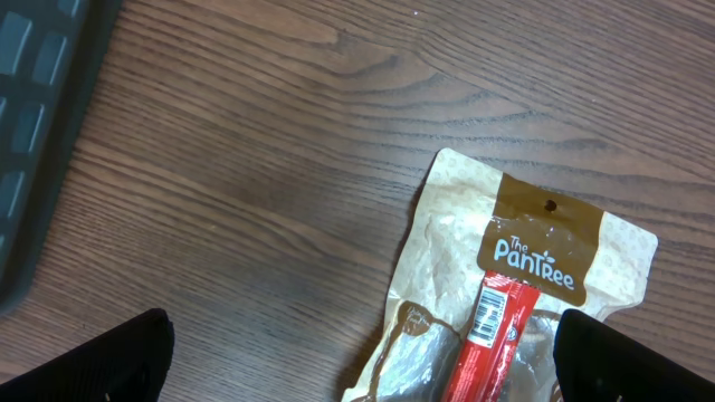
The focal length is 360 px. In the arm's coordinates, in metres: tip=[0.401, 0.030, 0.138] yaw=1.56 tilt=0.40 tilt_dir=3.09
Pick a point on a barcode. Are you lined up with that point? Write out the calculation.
Barcode: at (493, 299)
Where the gripper would land: (353, 240)
Error right in the image ≈ 0.081 m
Error up in the image ≈ -0.029 m
Image right, in the arm's axes = (cos(yaw), sin(yaw)) = (cos(1.56), sin(1.56)) = (0.011, 1.000)
Image up, in the arm's axes = (-sin(yaw), cos(yaw)) = (-1.000, 0.011)
Move = error right × image right + error up × image up = 0.081 × (0.011, 1.000) + (-0.029) × (-1.000, 0.011) = (0.030, 0.081) m
New position = tip + move = (0.401, 0.030) + (0.030, 0.081) = (0.431, 0.111) m
Distance to move = √(0.030² + 0.081²) = 0.086 m
Lined up (within 0.02 m)? 0.086 ≥ 0.02, so no
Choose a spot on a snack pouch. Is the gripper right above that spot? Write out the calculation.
Snack pouch: at (497, 225)
Where the gripper would land: (353, 240)
Error right in the image ≈ 0.087 m
Error up in the image ≈ 0.013 m
Image right, in the arm's axes = (cos(yaw), sin(yaw)) = (cos(1.56), sin(1.56)) = (0.011, 1.000)
Image up, in the arm's axes = (-sin(yaw), cos(yaw)) = (-1.000, 0.011)
Move = error right × image right + error up × image up = 0.087 × (0.011, 1.000) + 0.013 × (-1.000, 0.011) = (-0.012, 0.087) m
New position = tip + move = (0.401, 0.030) + (-0.012, 0.087) = (0.389, 0.117) m
Distance to move = √((-0.012)² + 0.087²) = 0.088 m
Lined up (within 0.02 m)? 0.088 ≥ 0.02, so no
